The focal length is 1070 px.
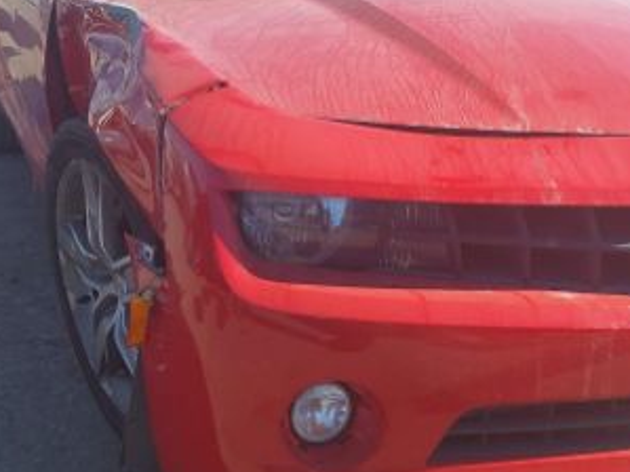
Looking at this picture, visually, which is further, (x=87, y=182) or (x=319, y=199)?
(x=87, y=182)

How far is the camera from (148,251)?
2.12 m

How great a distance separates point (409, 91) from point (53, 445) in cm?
132

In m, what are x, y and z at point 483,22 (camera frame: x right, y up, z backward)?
(0.39, 0.50, -2.45)

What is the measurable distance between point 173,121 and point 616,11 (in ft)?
4.16

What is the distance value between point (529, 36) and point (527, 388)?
90cm

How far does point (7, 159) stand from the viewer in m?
5.48

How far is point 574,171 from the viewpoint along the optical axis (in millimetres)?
1841

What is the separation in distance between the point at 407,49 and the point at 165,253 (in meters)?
0.70

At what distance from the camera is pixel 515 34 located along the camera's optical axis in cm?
237

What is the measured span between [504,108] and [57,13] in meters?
1.56

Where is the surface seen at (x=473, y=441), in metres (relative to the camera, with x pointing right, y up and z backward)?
(0.28, -0.36, -1.89)

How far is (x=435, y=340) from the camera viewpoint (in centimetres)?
177

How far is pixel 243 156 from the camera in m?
1.84

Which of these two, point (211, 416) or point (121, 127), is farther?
point (121, 127)

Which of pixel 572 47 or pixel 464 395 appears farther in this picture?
pixel 572 47

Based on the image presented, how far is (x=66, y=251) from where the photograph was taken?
292 cm

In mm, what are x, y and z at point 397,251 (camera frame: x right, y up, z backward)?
(143, -27, -1856)

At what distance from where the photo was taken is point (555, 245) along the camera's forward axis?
183cm

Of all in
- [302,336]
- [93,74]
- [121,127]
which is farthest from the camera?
[93,74]

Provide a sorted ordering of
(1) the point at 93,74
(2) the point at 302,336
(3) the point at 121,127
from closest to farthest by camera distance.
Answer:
(2) the point at 302,336
(3) the point at 121,127
(1) the point at 93,74

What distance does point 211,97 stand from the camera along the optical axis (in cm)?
201

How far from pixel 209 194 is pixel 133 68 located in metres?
0.56
